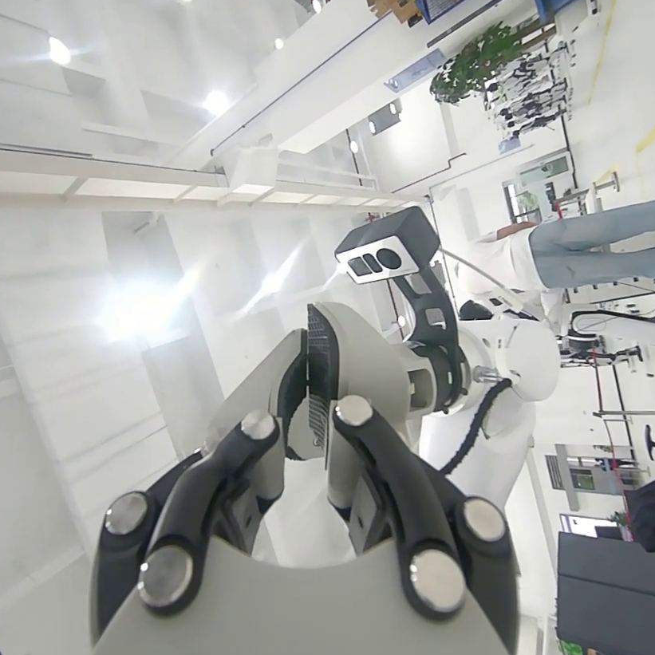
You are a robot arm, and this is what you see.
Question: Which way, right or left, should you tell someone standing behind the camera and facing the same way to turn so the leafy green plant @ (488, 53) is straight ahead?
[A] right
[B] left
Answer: [A] right

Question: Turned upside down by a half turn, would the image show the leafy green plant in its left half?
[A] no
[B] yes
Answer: [B] yes

